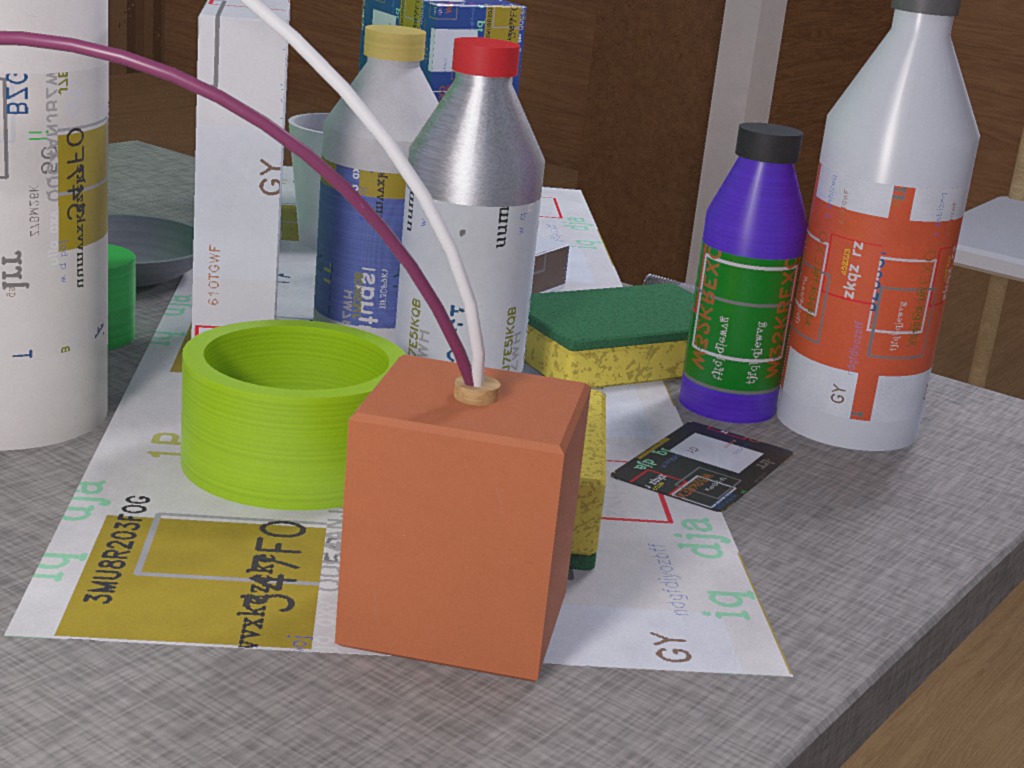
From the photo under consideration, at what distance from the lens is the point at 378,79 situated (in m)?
0.731

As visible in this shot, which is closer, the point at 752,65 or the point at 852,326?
the point at 852,326

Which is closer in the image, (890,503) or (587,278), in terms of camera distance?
(890,503)

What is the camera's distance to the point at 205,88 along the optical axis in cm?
42.4

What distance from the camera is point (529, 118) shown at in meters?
4.474

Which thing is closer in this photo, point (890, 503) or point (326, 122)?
point (890, 503)

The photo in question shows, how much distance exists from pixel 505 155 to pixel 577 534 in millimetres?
192

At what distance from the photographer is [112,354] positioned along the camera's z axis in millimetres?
730

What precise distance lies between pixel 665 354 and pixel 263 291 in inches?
8.44

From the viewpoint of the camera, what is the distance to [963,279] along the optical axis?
3681 mm

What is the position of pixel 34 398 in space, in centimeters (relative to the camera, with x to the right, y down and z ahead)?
(-19.6, 0.6, 61.3)

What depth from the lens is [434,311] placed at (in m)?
0.466

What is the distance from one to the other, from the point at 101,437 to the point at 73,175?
11.4 cm

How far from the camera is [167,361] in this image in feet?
2.387

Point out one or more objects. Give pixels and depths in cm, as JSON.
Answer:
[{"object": "bottle", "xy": [747, 281], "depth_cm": 70.0}]

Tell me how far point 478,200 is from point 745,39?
2.167 meters

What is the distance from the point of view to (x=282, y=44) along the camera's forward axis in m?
0.628

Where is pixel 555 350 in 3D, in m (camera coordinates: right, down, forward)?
(0.022, -0.017, 0.744)
